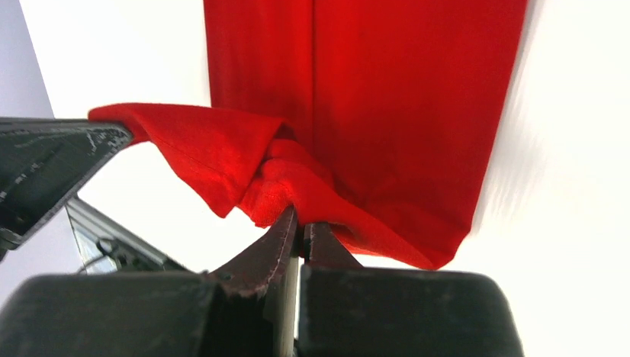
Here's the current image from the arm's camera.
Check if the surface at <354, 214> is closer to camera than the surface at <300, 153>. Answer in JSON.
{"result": true}

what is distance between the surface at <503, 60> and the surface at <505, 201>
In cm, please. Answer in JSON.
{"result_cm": 7.3}

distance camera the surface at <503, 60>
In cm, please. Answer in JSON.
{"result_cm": 15.4}

